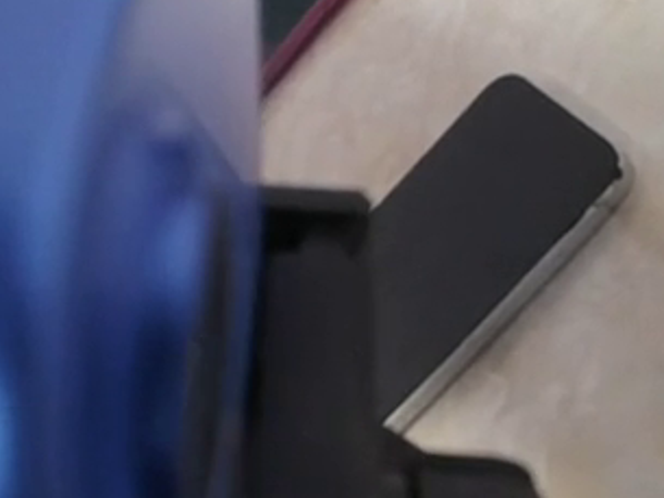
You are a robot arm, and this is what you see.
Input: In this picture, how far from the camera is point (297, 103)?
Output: 450 mm
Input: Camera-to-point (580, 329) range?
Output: 303 mm
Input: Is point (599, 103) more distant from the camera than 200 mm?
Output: Yes
